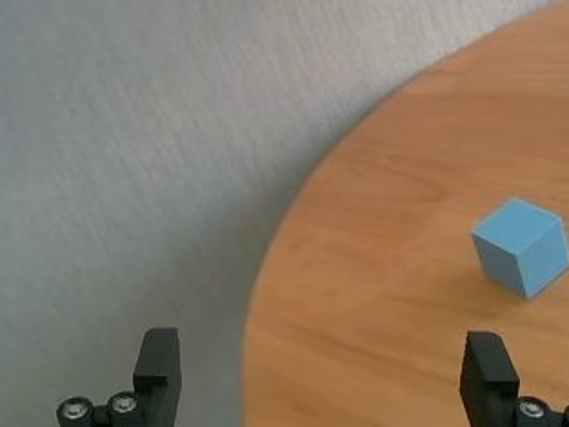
What width must the gripper clear to close on the free blue cube at (x=522, y=244)? Round it.
Roughly 2 inches.
